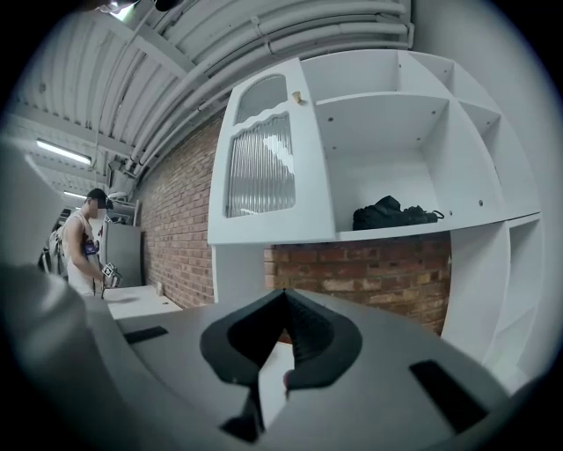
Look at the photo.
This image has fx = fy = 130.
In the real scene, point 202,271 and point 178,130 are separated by 155 cm, point to point.
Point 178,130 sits 108 cm from the camera.
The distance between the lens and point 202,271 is 77 cm.
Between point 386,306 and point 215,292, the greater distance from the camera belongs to point 386,306.
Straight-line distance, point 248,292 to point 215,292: 13 cm.
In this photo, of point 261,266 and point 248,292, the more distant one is point 261,266.
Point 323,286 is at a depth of 49 cm.
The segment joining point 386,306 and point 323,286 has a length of 27 cm.
